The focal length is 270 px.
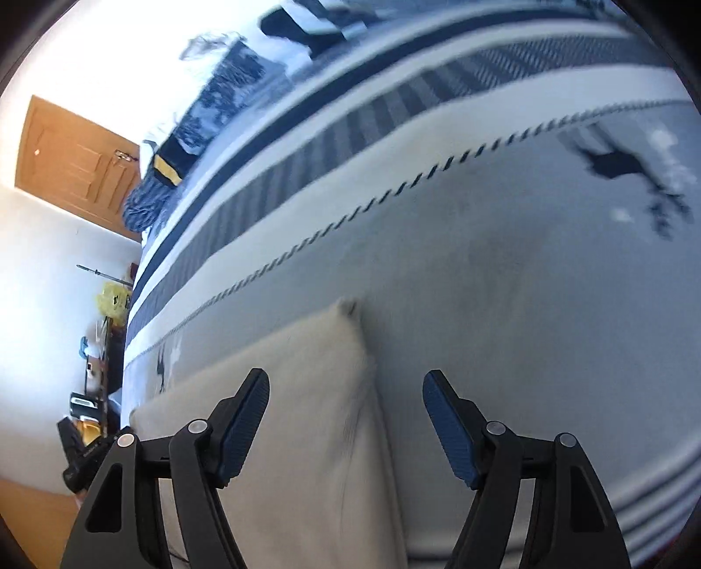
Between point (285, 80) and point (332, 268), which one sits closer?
point (332, 268)

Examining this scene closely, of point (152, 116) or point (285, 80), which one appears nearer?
point (285, 80)

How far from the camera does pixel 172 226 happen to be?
23.69 inches

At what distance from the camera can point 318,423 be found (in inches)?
5.91

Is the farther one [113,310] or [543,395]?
[113,310]

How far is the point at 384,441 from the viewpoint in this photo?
0.14m

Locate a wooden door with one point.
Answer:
(75, 162)

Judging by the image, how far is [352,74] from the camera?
302mm

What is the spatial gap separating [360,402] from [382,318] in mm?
54

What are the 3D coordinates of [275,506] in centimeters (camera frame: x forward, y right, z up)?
(14.6, -5.0, -14.8)

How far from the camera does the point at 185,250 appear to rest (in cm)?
44.3

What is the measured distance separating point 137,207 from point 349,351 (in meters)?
1.13

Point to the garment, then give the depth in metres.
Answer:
[307, 394], 0.162 metres

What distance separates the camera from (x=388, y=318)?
0.17 m

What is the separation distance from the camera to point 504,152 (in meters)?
0.15

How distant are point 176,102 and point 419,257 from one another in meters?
1.39

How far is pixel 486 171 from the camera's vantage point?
0.15m

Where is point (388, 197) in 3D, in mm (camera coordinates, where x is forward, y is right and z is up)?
(193, 34, 79)

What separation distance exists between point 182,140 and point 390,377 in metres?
0.95

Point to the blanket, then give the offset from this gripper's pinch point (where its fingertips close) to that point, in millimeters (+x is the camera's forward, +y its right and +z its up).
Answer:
(504, 285), offset (1, 88, 45)
